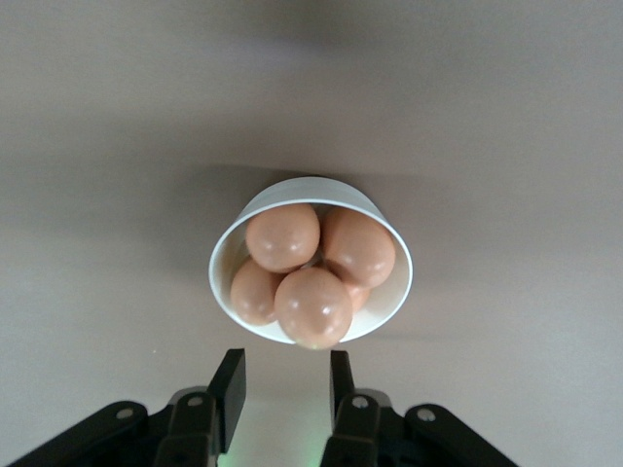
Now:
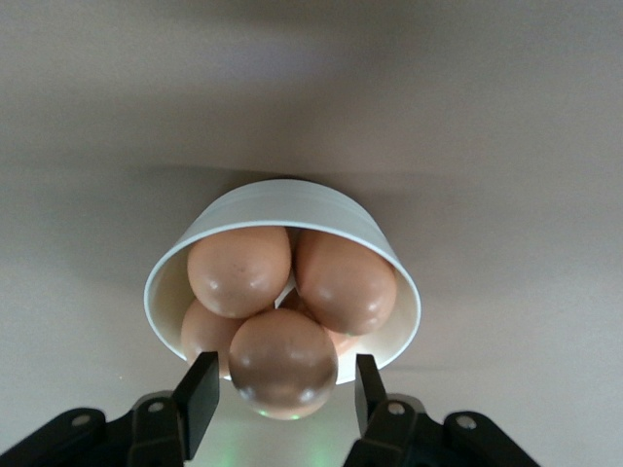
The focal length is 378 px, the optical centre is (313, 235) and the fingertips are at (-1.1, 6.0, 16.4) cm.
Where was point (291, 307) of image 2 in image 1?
[320, 267]
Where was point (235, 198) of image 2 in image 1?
[277, 189]
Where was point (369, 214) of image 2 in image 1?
[374, 205]
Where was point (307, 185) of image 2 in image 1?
[330, 180]
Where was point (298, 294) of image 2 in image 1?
[323, 260]
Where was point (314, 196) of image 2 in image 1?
[337, 187]
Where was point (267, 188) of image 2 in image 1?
[300, 181]
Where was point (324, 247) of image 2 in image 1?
[344, 223]
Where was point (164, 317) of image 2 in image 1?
[220, 282]
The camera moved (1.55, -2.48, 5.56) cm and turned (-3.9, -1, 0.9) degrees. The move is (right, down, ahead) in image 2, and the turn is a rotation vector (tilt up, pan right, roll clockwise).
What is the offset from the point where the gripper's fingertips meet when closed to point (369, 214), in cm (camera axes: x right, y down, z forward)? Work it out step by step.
In image 1: (374, 205)
Lens distortion: small
Without the rotation = (374, 205) rotated by (3.9, 1, -0.9) degrees = (381, 178)
Disparity in y = 178 − 214 = -36 px
Pixels from centre = 178 − 235 = -57 px
Depth = (focal length × move down − pixels from centre × move ahead) ÷ disparity = (378 × (-2.48) − (-57) × 5.56) ÷ (-36) = (-937.44 − (-316.92)) ÷ (-36) = -620.52 ÷ (-36) = 17.2 cm
Right of the camera = (x − centre x) × depth ÷ focal length = (369 − 313) × 17.2 ÷ 378 = 2.5 cm
Down from the camera = (y − centre y) × depth ÷ focal length = (214 − 235) × 17.2 ÷ 378 = -1.0 cm
Offset = (right, down, depth) − fingertips = (2.5, -1.0, 17.2) − (-1.1, 6.0, 16.4) = (3.6, -7.0, 0.8) cm
Between the fingers? no
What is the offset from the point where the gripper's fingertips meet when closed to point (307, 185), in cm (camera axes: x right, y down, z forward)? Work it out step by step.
In image 1: (330, 180)
Lens distortion: small
Without the rotation = (330, 180) rotated by (3.9, 1, -0.9) degrees = (336, 153)
Disparity in y = 153 − 185 = -32 px
Pixels from centre = 153 − 235 = -82 px
Depth = (focal length × move down − pixels from centre × move ahead) ÷ disparity = (378 × (-2.48) − (-82) × 5.56) ÷ (-32) = (-937.44 − (-455.92)) ÷ (-32) = -481.52 ÷ (-32) = 15.0 cm
Right of the camera = (x − centre x) × depth ÷ focal length = (307 − 313) × 15.0 ÷ 378 = -0.2 cm
Down from the camera = (y − centre y) × depth ÷ focal length = (185 − 235) × 15.0 ÷ 378 = -2.0 cm
Offset = (right, down, depth) − fingertips = (-0.2, -2.0, 15.0) − (-1.1, 6.0, 16.4) = (0.9, -8.0, -1.4) cm
Between the fingers? no
